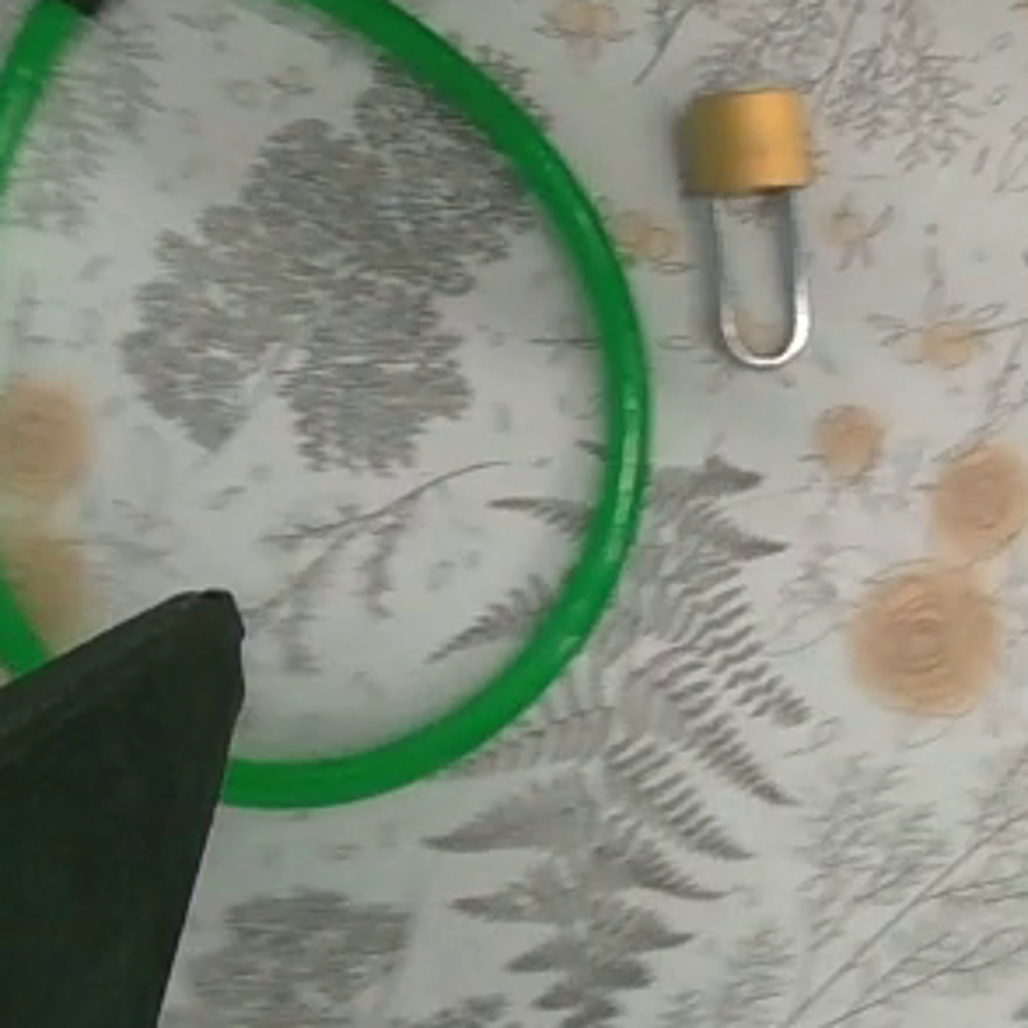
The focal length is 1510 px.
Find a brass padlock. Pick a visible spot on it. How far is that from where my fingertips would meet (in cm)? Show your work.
Where the fingertips would meet: at (670, 621), depth ~ 14.9 cm
Brass padlock: at (743, 145), depth ~ 39.5 cm
Forward = object depth - fingertip depth = 39.5 - 14.9 = 24.6 cm
Right of the fingertips ~ 1.5 cm
Down from the fingertips ~ -9.4 cm
Distance = sqrt(forward**2 + right**2 + down**2) = sqrt(24.6**2 + 1.5**2 + (-9.4)**2) = 26.4 cm
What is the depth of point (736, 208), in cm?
40.8
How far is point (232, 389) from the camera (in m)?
0.392
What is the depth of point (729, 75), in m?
0.411
